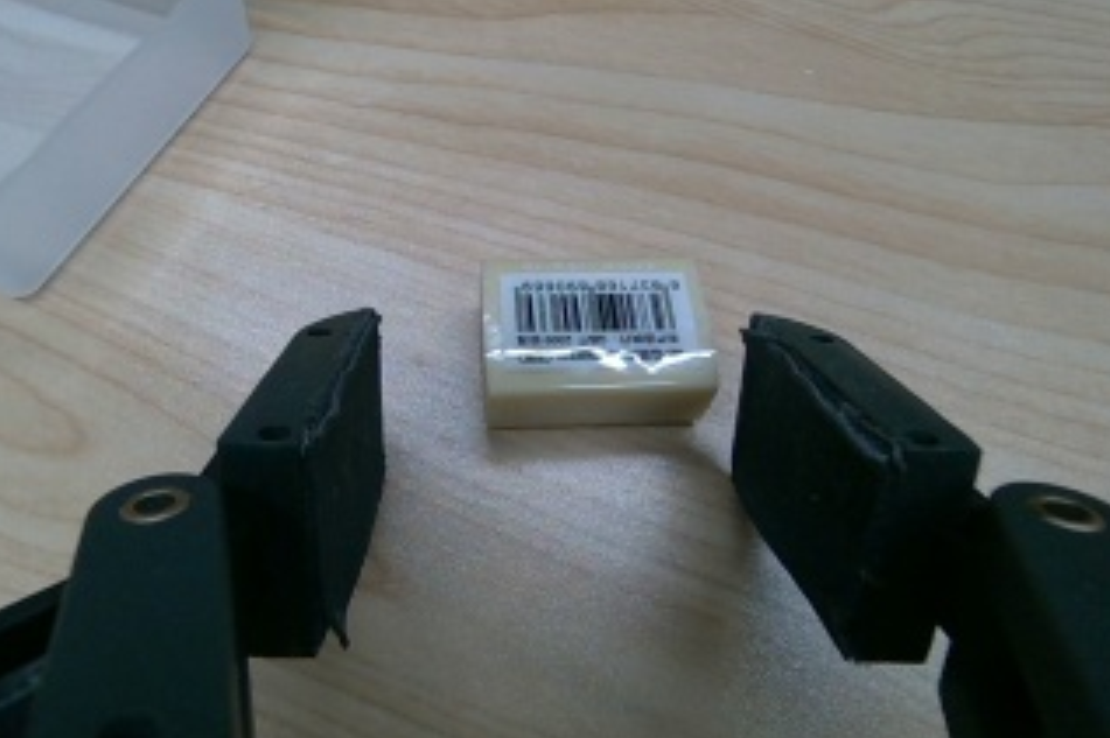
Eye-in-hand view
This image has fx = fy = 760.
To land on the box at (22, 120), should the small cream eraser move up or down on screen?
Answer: up
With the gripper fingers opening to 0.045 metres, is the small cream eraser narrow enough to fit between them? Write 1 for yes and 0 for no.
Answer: 1
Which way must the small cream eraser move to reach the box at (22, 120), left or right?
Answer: left
